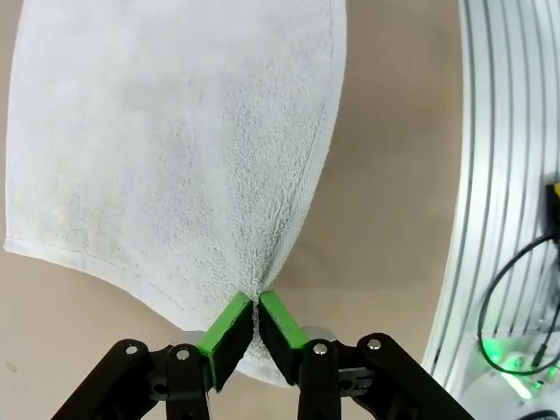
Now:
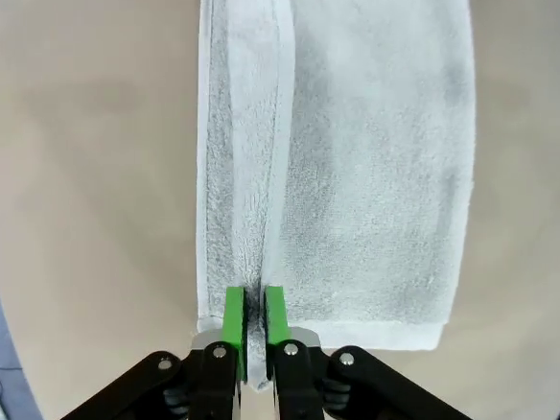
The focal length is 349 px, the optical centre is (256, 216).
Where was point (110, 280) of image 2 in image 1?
out of view
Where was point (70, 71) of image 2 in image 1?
out of view
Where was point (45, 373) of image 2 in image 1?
out of view
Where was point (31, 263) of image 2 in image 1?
out of view
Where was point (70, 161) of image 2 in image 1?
out of view
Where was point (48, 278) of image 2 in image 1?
out of view
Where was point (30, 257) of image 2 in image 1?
out of view
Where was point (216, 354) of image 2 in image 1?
on the gripper
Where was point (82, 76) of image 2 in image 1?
out of view
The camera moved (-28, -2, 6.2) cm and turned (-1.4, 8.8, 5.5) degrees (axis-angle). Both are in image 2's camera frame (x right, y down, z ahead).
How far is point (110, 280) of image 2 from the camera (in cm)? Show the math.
In image 1: out of view, so can't triangulate
Depth by eye ≈ 20.8 cm
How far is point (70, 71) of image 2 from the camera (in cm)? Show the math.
In image 1: out of view, so can't triangulate
Depth by eye ≈ 17.8 cm
